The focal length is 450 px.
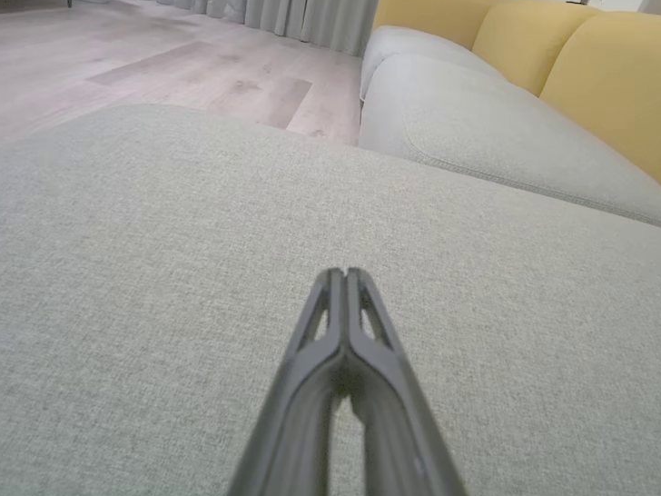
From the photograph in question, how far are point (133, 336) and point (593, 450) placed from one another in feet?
0.732

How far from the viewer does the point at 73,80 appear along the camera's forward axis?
154.0 cm

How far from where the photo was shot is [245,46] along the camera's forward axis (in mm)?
2725

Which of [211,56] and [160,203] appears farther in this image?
[211,56]

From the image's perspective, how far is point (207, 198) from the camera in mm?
311

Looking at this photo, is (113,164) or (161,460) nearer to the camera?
(161,460)

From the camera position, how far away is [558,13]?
5.338 ft

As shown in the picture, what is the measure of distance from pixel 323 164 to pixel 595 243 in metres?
0.255

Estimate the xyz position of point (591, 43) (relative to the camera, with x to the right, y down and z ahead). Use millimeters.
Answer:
(804, -633, 1328)

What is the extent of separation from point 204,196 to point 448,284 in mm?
176

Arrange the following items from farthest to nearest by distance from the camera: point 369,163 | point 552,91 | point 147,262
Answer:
point 552,91 → point 369,163 → point 147,262

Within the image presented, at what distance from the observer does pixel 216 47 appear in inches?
99.02

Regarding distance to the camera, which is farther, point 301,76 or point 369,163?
point 301,76

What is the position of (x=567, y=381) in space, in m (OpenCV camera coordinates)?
(0.129, 0.073, 0.237)

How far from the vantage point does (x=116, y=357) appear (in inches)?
7.63

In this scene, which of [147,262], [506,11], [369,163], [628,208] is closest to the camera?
[147,262]

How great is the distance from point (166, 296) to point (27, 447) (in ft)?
0.283

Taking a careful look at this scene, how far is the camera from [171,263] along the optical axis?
0.247 m

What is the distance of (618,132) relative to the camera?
42.46 inches

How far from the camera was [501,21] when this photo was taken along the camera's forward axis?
86.37 inches

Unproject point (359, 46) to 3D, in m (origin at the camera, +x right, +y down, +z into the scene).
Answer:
(0.224, -1.578, 3.476)

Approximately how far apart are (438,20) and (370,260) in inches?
106.94
